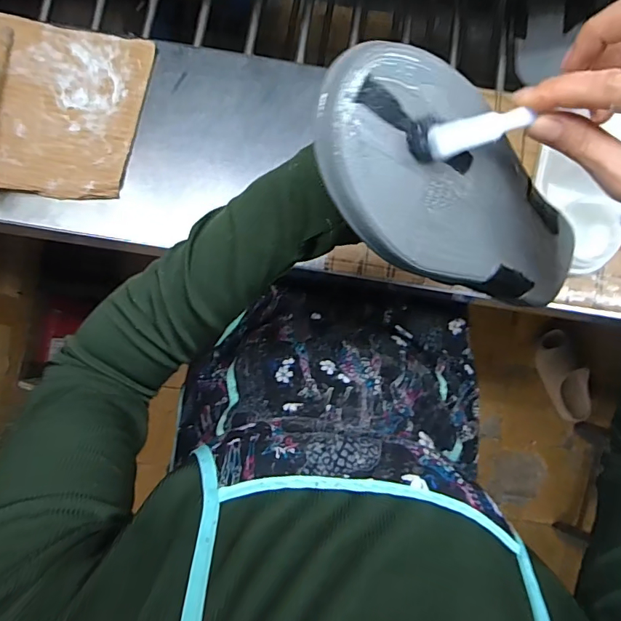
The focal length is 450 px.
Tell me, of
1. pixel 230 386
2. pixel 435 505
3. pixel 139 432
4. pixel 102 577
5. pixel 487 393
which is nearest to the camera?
pixel 102 577

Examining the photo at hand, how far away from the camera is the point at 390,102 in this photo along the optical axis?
0.210 metres

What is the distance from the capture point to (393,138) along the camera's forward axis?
0.704 feet

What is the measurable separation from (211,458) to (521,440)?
1222 millimetres

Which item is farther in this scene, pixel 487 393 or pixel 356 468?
pixel 487 393

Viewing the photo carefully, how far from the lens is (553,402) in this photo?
1.227 metres

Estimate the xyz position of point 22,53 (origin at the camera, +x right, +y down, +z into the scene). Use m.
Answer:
(-0.313, -0.279, 0.495)

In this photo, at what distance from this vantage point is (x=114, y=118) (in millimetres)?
498

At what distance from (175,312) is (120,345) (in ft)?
0.167

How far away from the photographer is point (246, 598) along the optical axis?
0.613ft

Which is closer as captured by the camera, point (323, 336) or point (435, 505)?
point (435, 505)

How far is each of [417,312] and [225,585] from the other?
442 mm

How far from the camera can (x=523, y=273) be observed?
31.5 centimetres

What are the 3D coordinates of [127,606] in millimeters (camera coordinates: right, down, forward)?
(-73, 118, 181)

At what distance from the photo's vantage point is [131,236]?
501 millimetres

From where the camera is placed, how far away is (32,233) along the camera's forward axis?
0.545 m

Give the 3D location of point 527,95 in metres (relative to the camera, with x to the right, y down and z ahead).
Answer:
(0.105, -0.104, 0.220)

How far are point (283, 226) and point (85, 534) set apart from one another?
199mm

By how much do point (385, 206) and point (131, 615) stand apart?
20.5cm

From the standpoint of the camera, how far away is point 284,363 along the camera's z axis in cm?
47.9

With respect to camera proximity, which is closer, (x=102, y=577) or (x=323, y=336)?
(x=102, y=577)

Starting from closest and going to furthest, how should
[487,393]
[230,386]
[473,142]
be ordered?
[473,142], [230,386], [487,393]

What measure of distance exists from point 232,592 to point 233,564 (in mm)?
15
